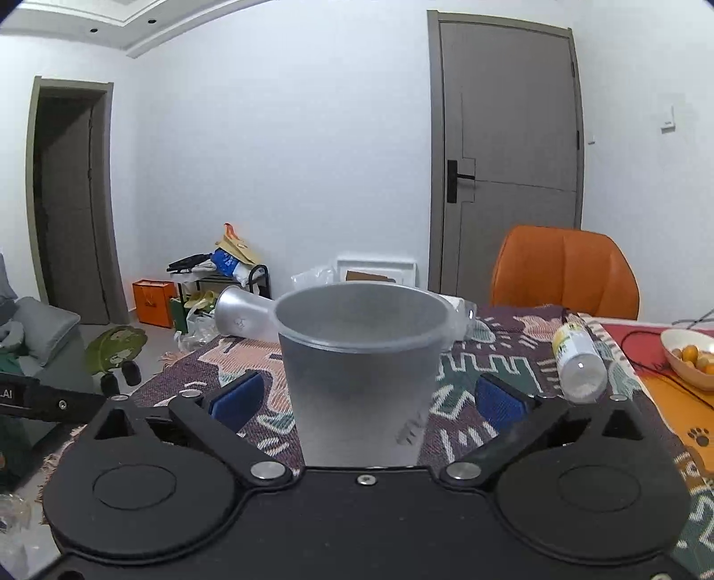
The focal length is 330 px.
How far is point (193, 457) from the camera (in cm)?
5.5
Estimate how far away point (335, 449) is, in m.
0.142
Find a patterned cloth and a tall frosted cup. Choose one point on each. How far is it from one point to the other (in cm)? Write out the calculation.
Patterned cloth: pixel (512, 345), depth ≈ 47.3 cm
Tall frosted cup: pixel (360, 347), depth ≈ 11.9 cm
Difference in the image plane ≈ 23.2 cm
Depth difference = 47.3 - 11.9 = 35.4 cm
Distance = √(difference in the image plane² + depth difference²) = √(23.2² + 35.4²) = 42.3 cm
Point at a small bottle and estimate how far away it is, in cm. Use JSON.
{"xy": [581, 369], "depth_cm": 31.9}
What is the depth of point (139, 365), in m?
1.667
